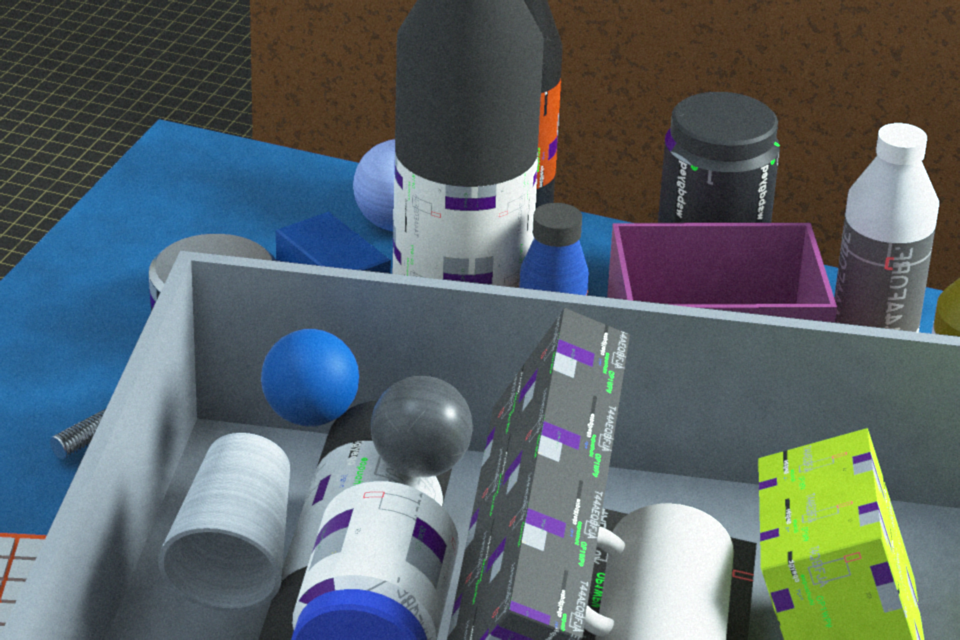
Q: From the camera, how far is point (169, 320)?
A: around 1.47m
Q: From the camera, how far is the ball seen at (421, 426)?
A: around 1.38m
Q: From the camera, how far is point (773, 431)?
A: around 1.51m
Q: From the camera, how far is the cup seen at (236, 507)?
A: around 1.33m
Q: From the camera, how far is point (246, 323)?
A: around 1.52m
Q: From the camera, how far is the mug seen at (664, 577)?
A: around 1.28m
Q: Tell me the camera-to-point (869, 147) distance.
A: around 1.91m
